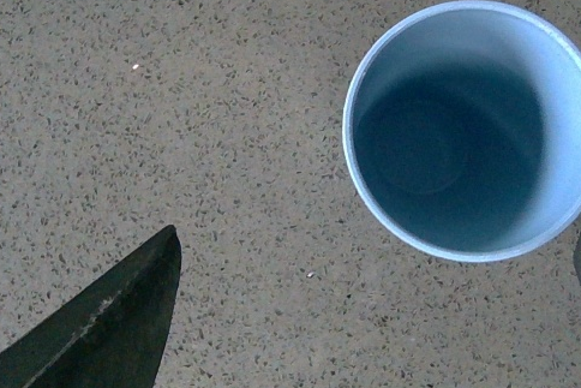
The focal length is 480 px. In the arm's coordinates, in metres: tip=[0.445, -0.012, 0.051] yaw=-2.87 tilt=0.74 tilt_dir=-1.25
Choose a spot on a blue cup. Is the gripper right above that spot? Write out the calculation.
Blue cup: pixel (474, 168)
Going straight down, the gripper lands at: (353, 246)
Error right in the picture ≈ 0.059 m
Error up in the picture ≈ 0.039 m
Picture right, in the arm's axes = (cos(yaw), sin(yaw)) = (cos(-2.87), sin(-2.87)) = (-0.963, -0.268)
Picture up, in the arm's axes = (-sin(yaw), cos(yaw)) = (0.268, -0.963)
Move = error right * picture right + error up * picture up = 0.059 * (-0.963, -0.268) + 0.039 * (0.268, -0.963) = (-0.046, -0.053) m
Target = tip + move = (0.445, -0.012) + (-0.046, -0.053) = (0.399, -0.065) m
Distance to move = sqrt((-0.046)^2 + (-0.053)^2) = 0.070 m
Lined up (within 0.02 m)? 0.070 >= 0.02, so no
